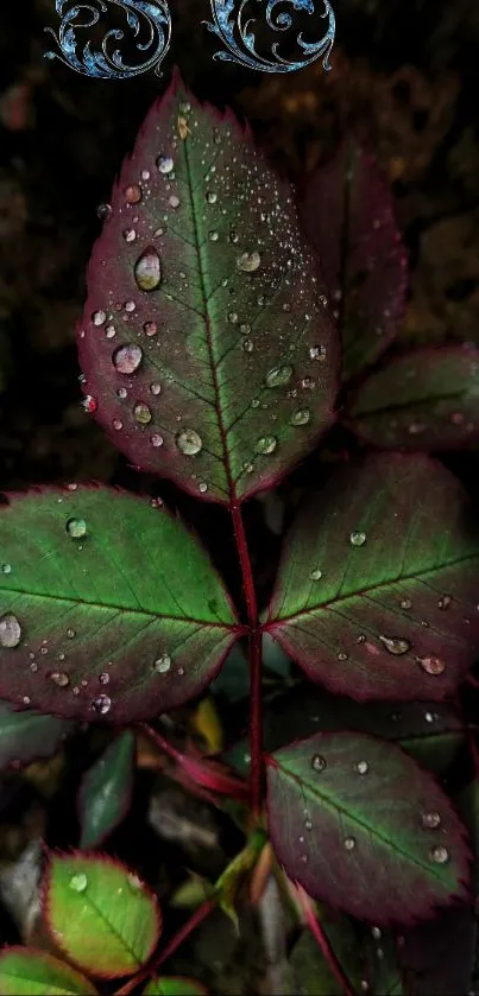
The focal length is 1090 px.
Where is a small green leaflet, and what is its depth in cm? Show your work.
Pixel: (365, 828)
Edges: (272, 754), (465, 896)
Size in the image = sqrt((465 - 272)^2 + (896 - 754)^2) = 240 px
Physical size ≈ 3.0 cm
Depth = focal length * physical size / size in the image = 1090 * 3.0 / 240 = 13.6 cm
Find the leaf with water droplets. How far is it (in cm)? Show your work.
Pixel: (207, 311)
Edges: (178, 80), (225, 503)
Size in the image = sqrt((225 - 178)^2 + (503 - 80)^2) = 426 px
Physical size ≈ 4.9 cm
Depth = focal length * physical size / size in the image = 1090 * 4.9 / 426 = 12.5 cm
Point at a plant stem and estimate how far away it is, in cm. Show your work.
Pixel: (252, 663)
Edges: (238, 506), (257, 817)
Size in the image = sqrt((257 - 238)^2 + (817 - 506)^2) = 312 px
Physical size ≈ 4.0 cm
Depth = focal length * physical size / size in the image = 1090 * 4.0 / 312 = 14.0 cm
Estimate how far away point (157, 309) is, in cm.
12.5
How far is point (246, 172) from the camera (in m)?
0.123
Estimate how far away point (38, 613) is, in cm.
12.7
